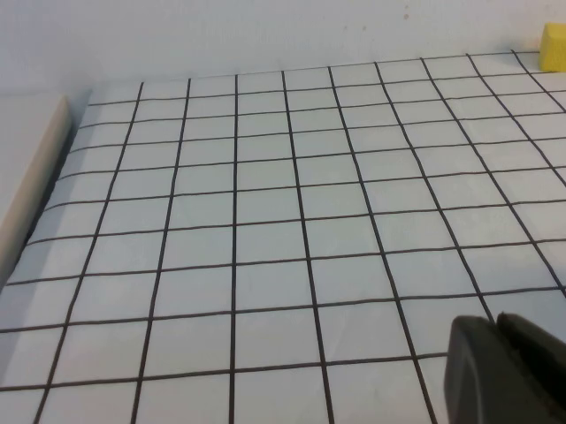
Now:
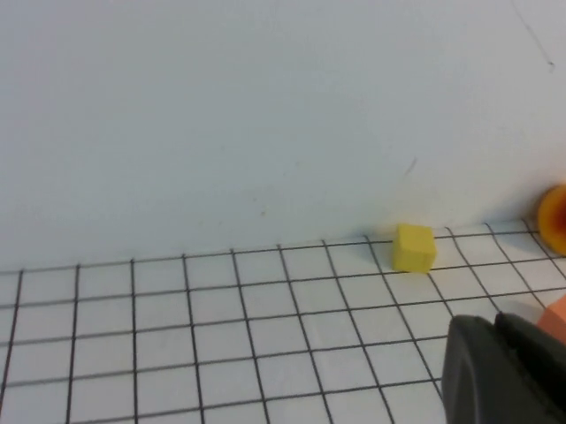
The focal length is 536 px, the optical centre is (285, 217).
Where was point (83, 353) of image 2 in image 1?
[245, 123]
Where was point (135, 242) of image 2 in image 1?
[286, 44]
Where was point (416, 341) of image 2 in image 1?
out of view
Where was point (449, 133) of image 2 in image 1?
out of view
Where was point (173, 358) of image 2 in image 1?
[325, 127]
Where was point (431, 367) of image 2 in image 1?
out of view
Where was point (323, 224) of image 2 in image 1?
[466, 24]
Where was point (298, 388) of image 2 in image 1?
[446, 145]
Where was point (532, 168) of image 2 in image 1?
out of view
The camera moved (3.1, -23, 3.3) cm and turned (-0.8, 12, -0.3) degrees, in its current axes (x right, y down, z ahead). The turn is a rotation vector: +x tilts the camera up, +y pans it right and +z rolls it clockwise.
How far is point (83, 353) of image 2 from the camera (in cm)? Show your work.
Same point in image 1: (245, 123)
Lens distortion: small
Without the rotation = (245, 123) rotated by (0.8, -12, 0.3) degrees = (129, 111)
Disparity in y = 111 - 353 = -242 px
Pixels from centre = 111 - 217 = -106 px
Depth = (focal length * move down - pixels from centre * move ahead) / disparity = (536 * (-23) - (-106) * 3.3) / (-242) = (-12328 - (-349.8)) / (-242) = -11978.2 / (-242) = 49.5 cm
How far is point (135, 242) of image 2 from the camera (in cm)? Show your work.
Same point in image 1: (286, 44)
Lens distortion: small
Without the rotation = (286, 44) rotated by (0.8, -12, 0.3) degrees = (173, 32)
Disparity in y = 32 - 242 = -210 px
Pixels from centre = 32 - 217 = -185 px
Depth = (focal length * move down - pixels from centre * move ahead) / disparity = (536 * (-23) - (-185) * 3.3) / (-210) = (-12328 - (-610.5)) / (-210) = -11717.5 / (-210) = 55.8 cm
